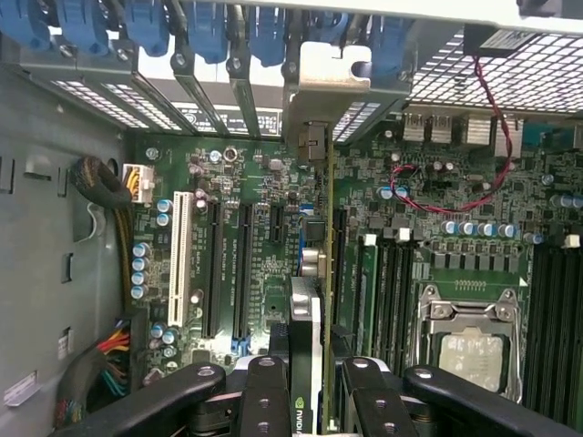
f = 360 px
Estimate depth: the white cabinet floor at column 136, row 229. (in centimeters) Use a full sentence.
No white cabinet floor in view, so I can't say.
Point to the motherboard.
column 228, row 191
